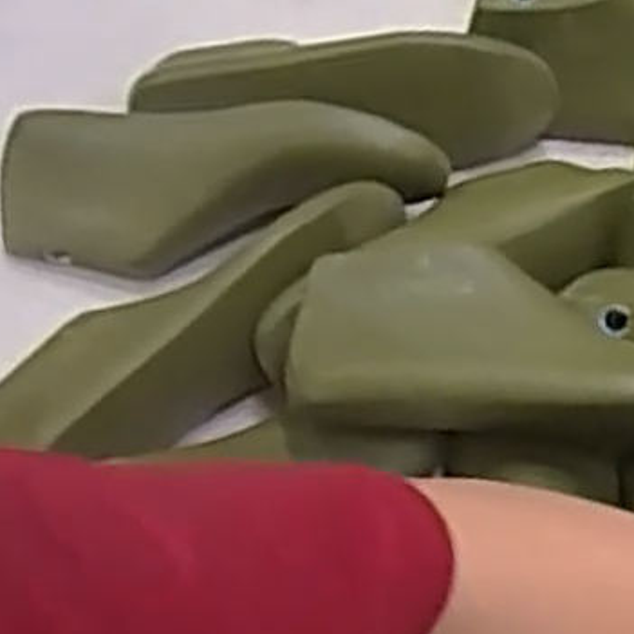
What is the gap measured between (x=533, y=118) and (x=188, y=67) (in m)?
0.201

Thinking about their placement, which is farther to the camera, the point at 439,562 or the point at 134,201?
the point at 134,201

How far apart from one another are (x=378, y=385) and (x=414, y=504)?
0.849 ft

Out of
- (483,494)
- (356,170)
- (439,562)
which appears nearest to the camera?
(439,562)

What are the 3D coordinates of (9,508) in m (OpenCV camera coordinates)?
(-0.059, 0.037, 0.274)

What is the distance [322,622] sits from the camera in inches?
13.62

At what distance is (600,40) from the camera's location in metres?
0.815

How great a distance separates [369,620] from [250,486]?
1.89 inches

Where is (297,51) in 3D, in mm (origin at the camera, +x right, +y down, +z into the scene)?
(-10, -153, 839)

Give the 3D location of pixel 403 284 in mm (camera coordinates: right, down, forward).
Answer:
(41, -15, 663)

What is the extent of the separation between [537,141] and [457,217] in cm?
13.0

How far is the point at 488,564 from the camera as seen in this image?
40.3cm

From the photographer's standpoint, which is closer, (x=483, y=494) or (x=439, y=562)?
(x=439, y=562)

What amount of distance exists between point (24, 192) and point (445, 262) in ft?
0.880

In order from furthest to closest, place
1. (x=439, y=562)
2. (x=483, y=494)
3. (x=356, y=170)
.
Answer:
(x=356, y=170)
(x=483, y=494)
(x=439, y=562)

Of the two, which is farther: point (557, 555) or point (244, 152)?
point (244, 152)

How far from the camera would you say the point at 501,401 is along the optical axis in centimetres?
62.3

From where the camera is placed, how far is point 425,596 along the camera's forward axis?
1.225 ft

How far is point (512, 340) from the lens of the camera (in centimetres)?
63.6

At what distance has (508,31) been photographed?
2.701 ft

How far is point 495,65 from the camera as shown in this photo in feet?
2.623

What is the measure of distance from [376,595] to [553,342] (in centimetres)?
29.7

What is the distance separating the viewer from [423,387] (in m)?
0.636
